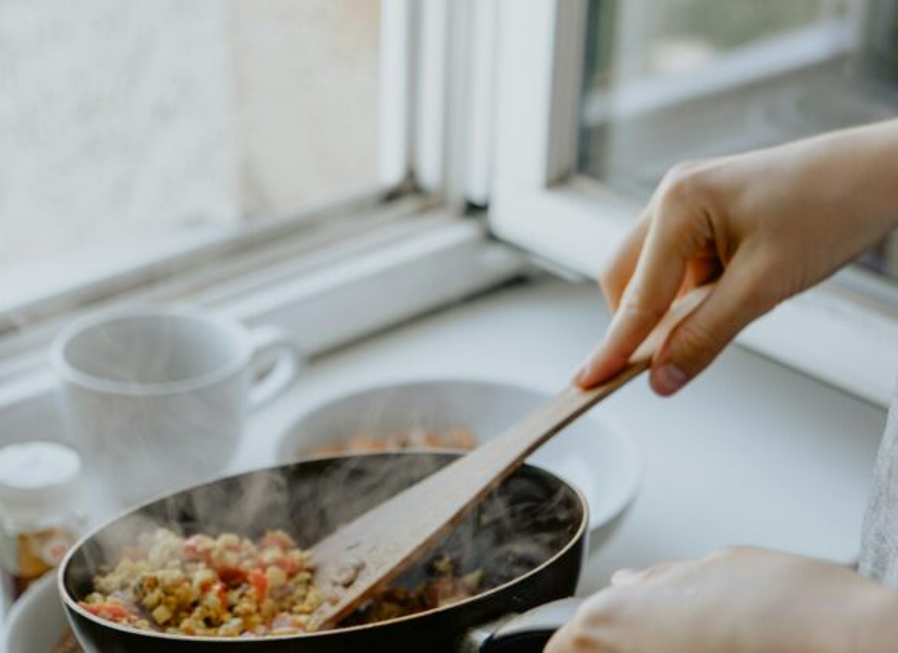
How far is the white bowl at (x=485, y=420) from the black frying pan rim at (x=335, y=630)? Answer in a sentence.
Answer: Taking depth into account, the white bowl at (x=485, y=420) and the black frying pan rim at (x=335, y=630) are 29.7 cm apart.
does the white bowl at (x=485, y=420) exceed 63 cm in distance from the camera
Answer yes or no.
Answer: Yes
Out of point (x=125, y=263) and the black frying pan rim at (x=335, y=630), which is closer in? Answer in a sentence.
Answer: Between point (x=125, y=263) and the black frying pan rim at (x=335, y=630), the one that comes first in depth is the black frying pan rim at (x=335, y=630).
